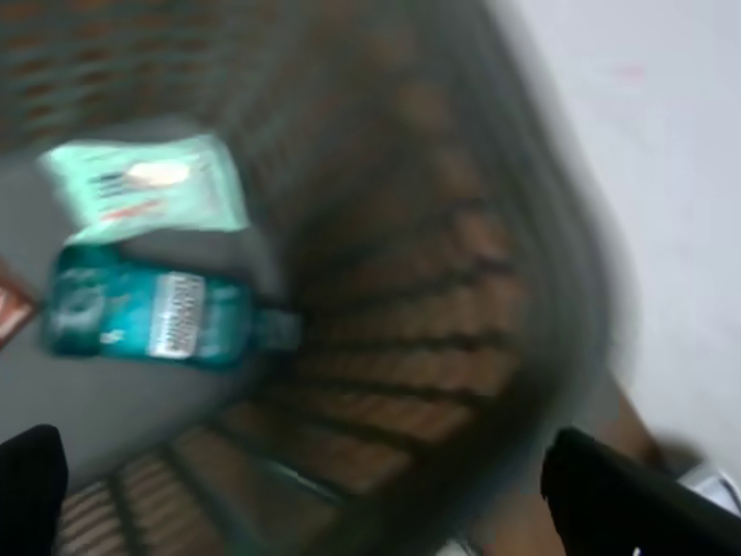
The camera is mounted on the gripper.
Prompt: Rotate the picture 90 degrees clockwise: which edge, top or bottom, is the teal pack at <150, 309> now closer to?
[A] top
[B] bottom
Response: [A] top

Prompt: Sweeping upward from the bottom border of the picture, would the mint-green packet at <148, 183> be reached before the teal pack at <150, 309>?
[A] yes
[B] no
Response: [B] no

